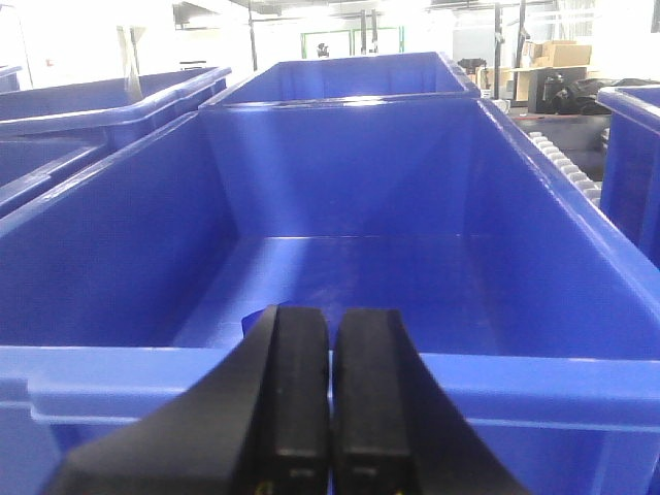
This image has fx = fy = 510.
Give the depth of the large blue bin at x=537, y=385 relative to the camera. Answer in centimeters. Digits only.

16.0

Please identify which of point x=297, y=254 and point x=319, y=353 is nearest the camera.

point x=319, y=353

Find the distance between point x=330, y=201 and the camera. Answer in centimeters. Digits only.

62.6

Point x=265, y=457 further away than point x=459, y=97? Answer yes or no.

No.

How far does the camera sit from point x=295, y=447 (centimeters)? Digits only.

7.8

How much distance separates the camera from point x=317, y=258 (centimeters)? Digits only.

59.6

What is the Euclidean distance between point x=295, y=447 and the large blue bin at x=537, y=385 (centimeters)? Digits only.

11.0

